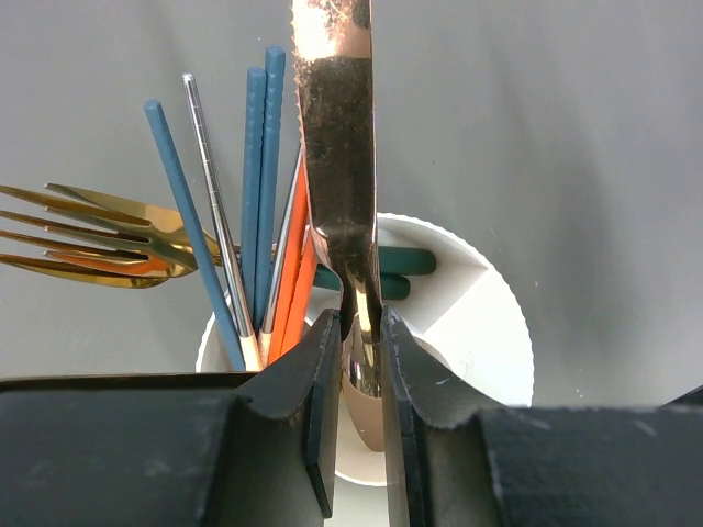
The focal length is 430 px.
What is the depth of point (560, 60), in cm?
28.4
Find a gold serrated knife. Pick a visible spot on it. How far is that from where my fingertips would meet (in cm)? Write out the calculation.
Where the fingertips would meet: pixel (359, 319), depth ≈ 14.9 cm
Gold serrated knife: pixel (331, 27), depth ≈ 9.8 cm
Forward = object depth - fingertip depth = 9.8 - 14.9 = -5.1 cm
Right of the fingertips ≈ -0.7 cm
Down from the fingertips ≈ -7.3 cm
Total distance = sqrt(forward^2 + right^2 + down^2) = sqrt((-5.1)^2 + (-0.7)^2 + (-7.3)^2) = 8.9 cm
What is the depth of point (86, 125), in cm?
24.8
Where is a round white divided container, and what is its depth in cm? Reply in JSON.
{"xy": [489, 323], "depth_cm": 20.6}
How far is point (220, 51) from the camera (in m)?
0.255
